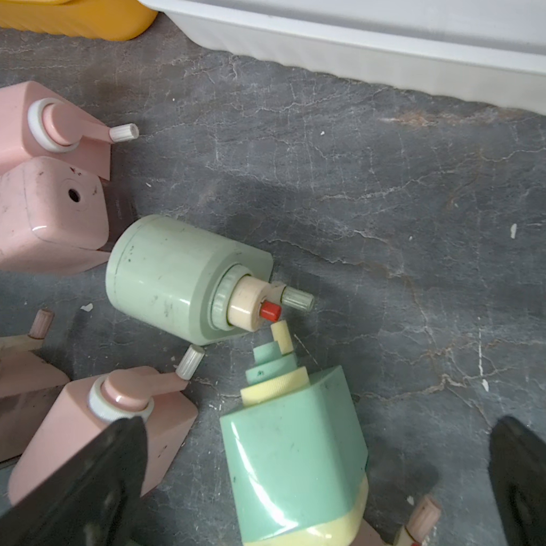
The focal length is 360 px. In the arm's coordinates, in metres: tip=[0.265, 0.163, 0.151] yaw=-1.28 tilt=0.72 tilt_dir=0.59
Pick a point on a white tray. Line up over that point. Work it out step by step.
White tray: at (456, 5)
Where the gripper would land: (373, 366)
Gap right in the image ~ 0.067 m
Gap up in the image ~ 0.234 m
Image right, in the arm's axes = (cos(yaw), sin(yaw)) = (cos(-1.28), sin(-1.28)) = (0.287, -0.958)
Image up, in the arm's axes = (-sin(yaw), cos(yaw)) = (0.958, 0.287)
Move = gap right * image right + gap up * image up = 0.067 * (0.287, -0.958) + 0.234 * (0.958, 0.287) = (0.243, 0.003) m
New position = tip + move = (0.265, 0.163) + (0.243, 0.003) = (0.508, 0.166) m
Length of the move = sqrt(0.243**2 + 0.003**2) = 0.243 m
Lined up before moving (within 0.02 m)? 0.243 >= 0.02, so no
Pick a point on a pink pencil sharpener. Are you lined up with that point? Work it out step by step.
Pink pencil sharpener: at (18, 122)
Where the gripper would land: (373, 366)
Gap right in the image ~ -0.219 m
Gap up in the image ~ 0.144 m
Image right, in the arm's axes = (cos(yaw), sin(yaw)) = (cos(-1.28), sin(-1.28)) = (0.287, -0.958)
Image up, in the arm's axes = (-sin(yaw), cos(yaw)) = (0.958, 0.287)
Move = gap right * image right + gap up * image up = -0.219 * (0.287, -0.958) + 0.144 * (0.958, 0.287) = (0.075, 0.251) m
New position = tip + move = (0.265, 0.163) + (0.075, 0.251) = (0.340, 0.414) m
Length of the move = sqrt(0.075**2 + 0.251**2) = 0.262 m
Lined up (within 0.02 m)? 0.262 >= 0.02, so no
